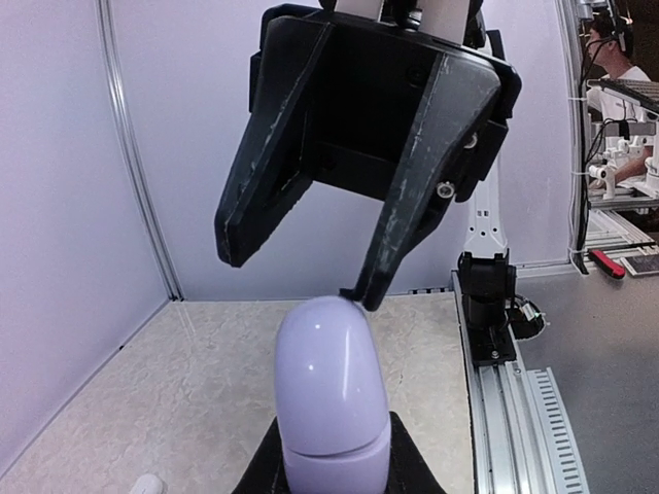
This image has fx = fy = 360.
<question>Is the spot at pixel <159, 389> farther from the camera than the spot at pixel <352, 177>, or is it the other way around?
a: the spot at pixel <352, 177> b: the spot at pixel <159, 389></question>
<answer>b</answer>
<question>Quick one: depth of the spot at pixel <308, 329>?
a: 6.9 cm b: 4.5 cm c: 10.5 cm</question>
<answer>a</answer>
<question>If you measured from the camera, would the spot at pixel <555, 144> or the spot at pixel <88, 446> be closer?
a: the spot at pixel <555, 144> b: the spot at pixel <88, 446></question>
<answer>b</answer>
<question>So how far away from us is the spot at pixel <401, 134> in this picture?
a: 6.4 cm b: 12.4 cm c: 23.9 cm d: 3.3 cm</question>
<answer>b</answer>
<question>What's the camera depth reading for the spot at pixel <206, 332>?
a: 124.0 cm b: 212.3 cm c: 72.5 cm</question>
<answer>c</answer>
